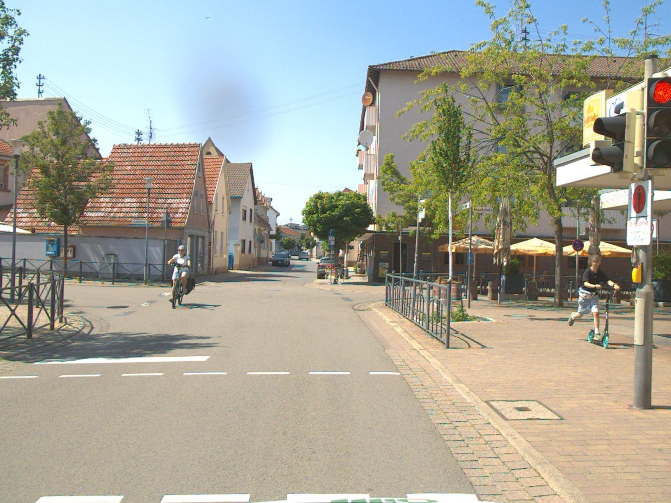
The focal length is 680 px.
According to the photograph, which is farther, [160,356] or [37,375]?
[160,356]

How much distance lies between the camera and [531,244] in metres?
33.8

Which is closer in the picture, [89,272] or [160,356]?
[160,356]

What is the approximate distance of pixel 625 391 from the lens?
7109mm

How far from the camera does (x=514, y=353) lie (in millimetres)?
9842

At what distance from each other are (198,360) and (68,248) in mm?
27185

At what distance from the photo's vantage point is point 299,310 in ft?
60.5

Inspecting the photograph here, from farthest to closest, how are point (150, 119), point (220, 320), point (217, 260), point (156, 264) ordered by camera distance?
point (217, 260), point (150, 119), point (156, 264), point (220, 320)

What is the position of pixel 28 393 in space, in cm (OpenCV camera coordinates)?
(-326, 144, 728)

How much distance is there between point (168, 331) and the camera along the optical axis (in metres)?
13.7

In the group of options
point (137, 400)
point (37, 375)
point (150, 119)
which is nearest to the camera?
point (137, 400)

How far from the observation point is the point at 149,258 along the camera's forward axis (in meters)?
33.4

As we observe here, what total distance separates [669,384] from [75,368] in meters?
7.18

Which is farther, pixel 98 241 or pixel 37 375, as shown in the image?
pixel 98 241

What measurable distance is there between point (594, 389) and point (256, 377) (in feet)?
12.5

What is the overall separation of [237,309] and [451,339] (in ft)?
29.1

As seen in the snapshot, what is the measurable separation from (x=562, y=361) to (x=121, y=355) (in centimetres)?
639

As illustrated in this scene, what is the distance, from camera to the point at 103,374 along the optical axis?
27.4 ft

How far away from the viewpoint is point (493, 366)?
8667mm

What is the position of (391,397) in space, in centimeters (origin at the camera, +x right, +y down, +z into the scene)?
(58, 143, 697)

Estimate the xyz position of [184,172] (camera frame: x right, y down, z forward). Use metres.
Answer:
(-8.84, -4.38, 39.82)

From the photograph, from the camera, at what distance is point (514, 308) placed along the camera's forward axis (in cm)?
1853

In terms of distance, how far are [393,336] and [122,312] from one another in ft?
30.1
